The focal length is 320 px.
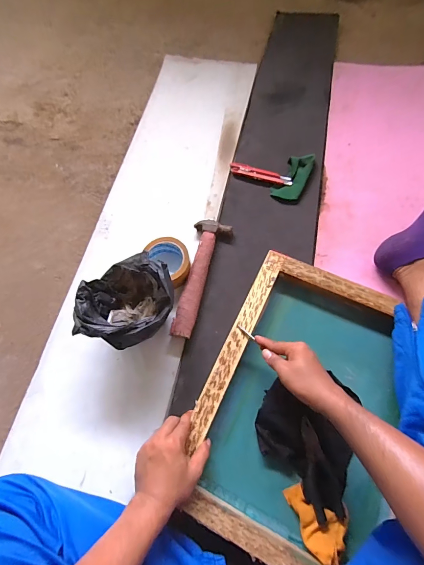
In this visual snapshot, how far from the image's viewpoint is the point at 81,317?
0.520m

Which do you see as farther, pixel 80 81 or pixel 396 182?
pixel 80 81

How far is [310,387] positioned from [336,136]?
0.605m

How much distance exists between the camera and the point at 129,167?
78.5 centimetres

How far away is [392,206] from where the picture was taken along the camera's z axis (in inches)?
27.10

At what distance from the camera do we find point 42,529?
421 mm

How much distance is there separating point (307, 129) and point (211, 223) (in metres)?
0.337

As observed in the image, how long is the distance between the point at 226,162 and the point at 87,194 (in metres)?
0.347

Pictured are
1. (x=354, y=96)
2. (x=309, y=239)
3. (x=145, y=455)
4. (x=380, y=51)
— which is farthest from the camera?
(x=380, y=51)

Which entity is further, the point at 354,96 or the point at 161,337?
the point at 354,96

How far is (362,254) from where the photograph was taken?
66.0 cm

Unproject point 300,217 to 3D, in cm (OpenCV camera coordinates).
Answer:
(19.4, -14.3, 70.6)

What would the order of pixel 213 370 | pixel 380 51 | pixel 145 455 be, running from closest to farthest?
pixel 145 455, pixel 213 370, pixel 380 51

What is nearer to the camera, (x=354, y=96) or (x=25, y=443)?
(x=25, y=443)

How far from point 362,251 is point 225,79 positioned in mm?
582

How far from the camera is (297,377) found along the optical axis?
0.472 m

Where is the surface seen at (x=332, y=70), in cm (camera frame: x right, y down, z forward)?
(31.2, -55.0, 83.3)

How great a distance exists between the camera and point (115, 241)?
0.723 meters

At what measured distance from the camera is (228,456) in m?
0.549

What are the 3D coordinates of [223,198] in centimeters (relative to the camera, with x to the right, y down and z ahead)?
(2.8, -19.3, 74.0)

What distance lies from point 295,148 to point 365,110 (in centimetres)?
21.7

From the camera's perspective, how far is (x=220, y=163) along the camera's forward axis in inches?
30.51

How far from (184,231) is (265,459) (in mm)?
475
